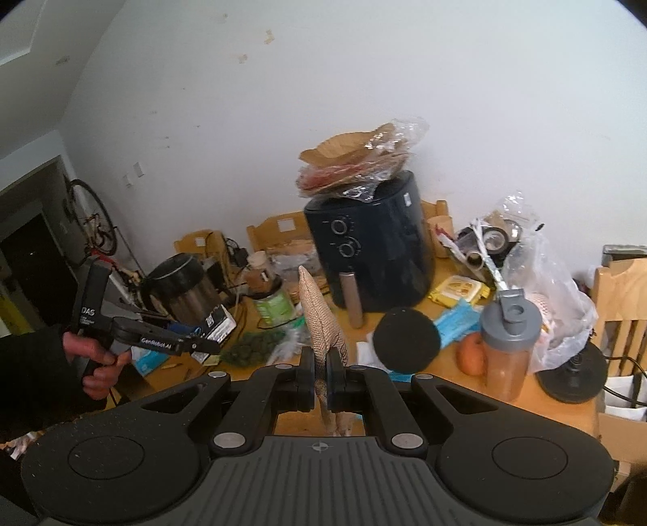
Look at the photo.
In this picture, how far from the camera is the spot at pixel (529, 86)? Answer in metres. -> 0.508
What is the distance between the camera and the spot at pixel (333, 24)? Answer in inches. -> 25.4
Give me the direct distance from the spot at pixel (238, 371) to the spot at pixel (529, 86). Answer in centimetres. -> 102.4
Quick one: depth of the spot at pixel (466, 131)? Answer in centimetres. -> 67.5
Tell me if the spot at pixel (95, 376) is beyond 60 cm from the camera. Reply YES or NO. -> NO
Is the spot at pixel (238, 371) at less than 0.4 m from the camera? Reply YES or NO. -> NO
